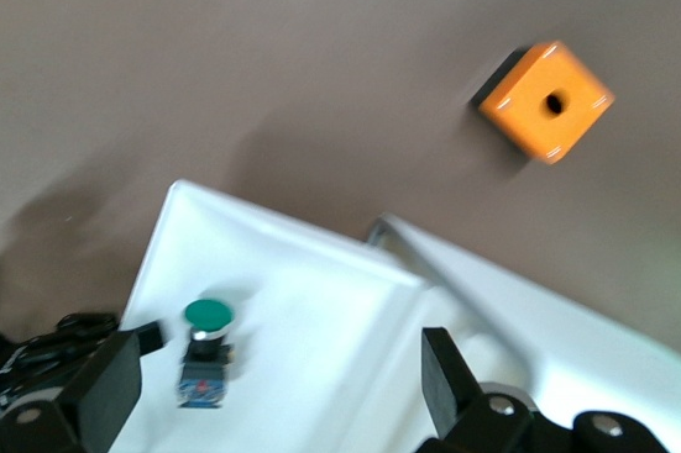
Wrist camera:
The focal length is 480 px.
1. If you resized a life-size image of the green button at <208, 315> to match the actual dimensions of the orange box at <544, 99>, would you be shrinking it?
No.
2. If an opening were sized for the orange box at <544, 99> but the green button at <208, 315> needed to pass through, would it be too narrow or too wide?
Too wide.
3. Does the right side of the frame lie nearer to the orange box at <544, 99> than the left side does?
Yes.
